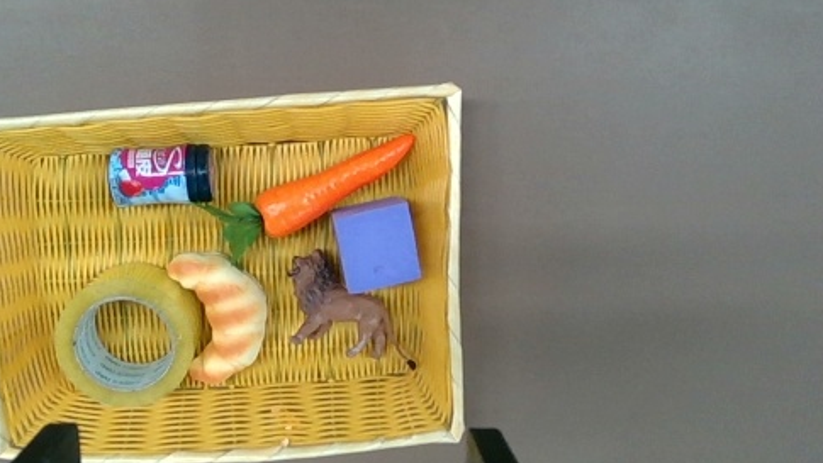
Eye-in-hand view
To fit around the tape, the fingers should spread 0.107 metres.
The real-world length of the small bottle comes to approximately 0.081 metres.
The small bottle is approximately 0.043 metres in width.
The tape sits 0.546 metres from the camera.
